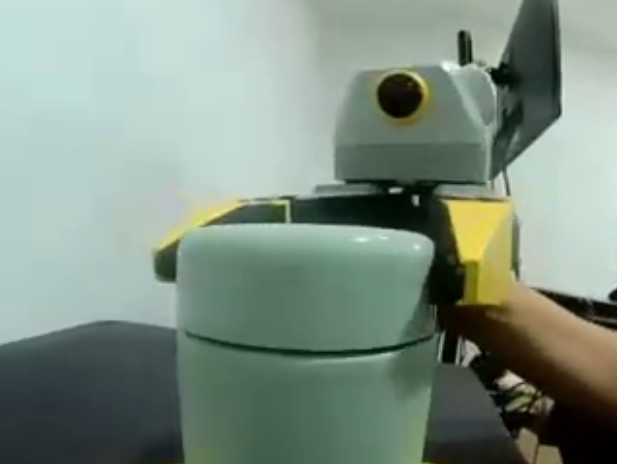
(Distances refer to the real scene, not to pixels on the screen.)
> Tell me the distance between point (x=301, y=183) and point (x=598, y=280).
1853 millimetres.
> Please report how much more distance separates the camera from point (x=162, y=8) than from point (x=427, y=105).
670 millimetres.
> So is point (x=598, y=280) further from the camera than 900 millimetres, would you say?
Yes.
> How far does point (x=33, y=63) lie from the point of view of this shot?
520 millimetres.
